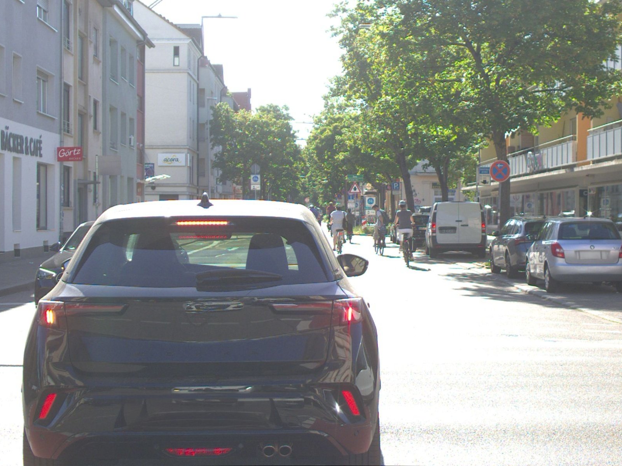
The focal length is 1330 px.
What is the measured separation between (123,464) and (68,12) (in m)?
38.3

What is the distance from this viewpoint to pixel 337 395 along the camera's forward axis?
6.22 m

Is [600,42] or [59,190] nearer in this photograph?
[600,42]

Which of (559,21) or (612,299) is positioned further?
(559,21)

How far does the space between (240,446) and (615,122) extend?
1753 inches

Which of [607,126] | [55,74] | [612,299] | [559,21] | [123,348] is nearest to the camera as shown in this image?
[123,348]

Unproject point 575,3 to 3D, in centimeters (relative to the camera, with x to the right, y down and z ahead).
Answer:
(657, -567, 3314)

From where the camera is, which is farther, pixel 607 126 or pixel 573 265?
pixel 607 126

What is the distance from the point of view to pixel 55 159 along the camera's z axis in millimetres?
40904

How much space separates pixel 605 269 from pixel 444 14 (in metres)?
10.8

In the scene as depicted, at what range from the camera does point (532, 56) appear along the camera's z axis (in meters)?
36.7

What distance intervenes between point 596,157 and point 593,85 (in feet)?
51.6

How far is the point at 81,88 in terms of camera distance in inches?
1842

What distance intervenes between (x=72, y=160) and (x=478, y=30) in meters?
16.0

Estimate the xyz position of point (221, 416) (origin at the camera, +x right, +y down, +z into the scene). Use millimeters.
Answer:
(-411, 833, 6072)

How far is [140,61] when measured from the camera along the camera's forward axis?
6059cm

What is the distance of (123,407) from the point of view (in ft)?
20.3

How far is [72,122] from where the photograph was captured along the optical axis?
43690 millimetres

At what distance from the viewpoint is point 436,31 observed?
1400 inches

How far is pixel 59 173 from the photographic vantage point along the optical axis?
43023mm

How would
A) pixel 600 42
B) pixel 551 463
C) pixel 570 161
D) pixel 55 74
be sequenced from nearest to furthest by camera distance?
pixel 551 463 < pixel 600 42 < pixel 55 74 < pixel 570 161

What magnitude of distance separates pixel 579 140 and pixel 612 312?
127 feet

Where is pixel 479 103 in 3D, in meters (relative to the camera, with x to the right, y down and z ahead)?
(4.53, -3.46, 35.86)
